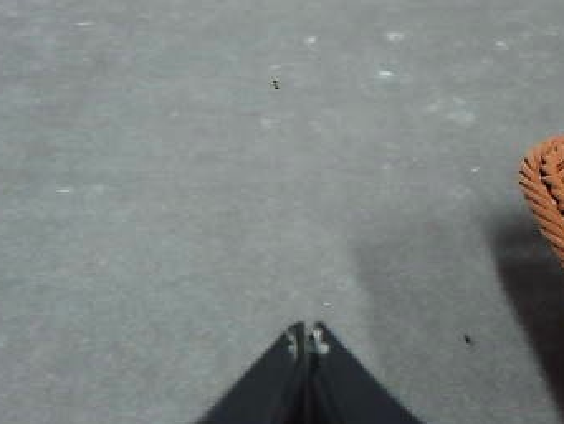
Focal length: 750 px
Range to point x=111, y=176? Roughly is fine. 42 centimetres
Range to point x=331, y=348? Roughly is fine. 12 centimetres
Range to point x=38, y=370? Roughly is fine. 30 centimetres
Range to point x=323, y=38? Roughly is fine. 58 centimetres
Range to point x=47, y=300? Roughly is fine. 33 centimetres
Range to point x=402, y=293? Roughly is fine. 33 centimetres
